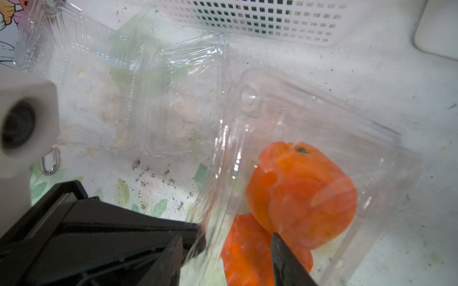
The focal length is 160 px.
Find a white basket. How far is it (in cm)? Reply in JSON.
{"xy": [317, 23], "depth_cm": 19.9}
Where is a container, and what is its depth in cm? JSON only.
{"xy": [372, 165], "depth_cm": 19.7}
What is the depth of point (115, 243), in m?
0.09
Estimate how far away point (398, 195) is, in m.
0.19
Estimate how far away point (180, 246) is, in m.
0.09
